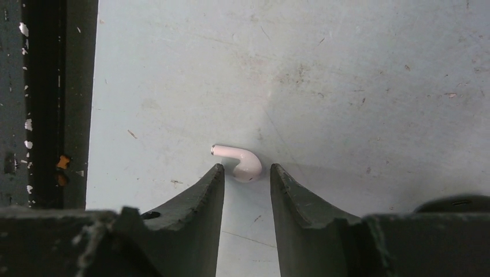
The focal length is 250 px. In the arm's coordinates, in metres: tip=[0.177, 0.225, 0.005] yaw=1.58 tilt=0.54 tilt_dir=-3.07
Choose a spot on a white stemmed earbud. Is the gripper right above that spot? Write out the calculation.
White stemmed earbud: pixel (247, 170)
Where the gripper would land: (245, 167)
Error right in the image ~ 0.001 m
Error up in the image ~ -0.002 m
Image right, in the arm's axes = (cos(yaw), sin(yaw)) = (cos(1.58), sin(1.58)) = (-0.009, 1.000)
Image up, in the arm's axes = (-sin(yaw), cos(yaw)) = (-1.000, -0.009)
Move = error right * image right + error up * image up = 0.001 * (-0.009, 1.000) + (-0.002) * (-1.000, -0.009) = (0.002, 0.001) m
Goal = tip + move = (0.177, 0.225) + (0.002, 0.001) = (0.179, 0.226) m
Distance to move = sqrt(0.002**2 + 0.001**2) = 0.002 m
Lined up (within 0.02 m)? 0.002 < 0.02, so yes
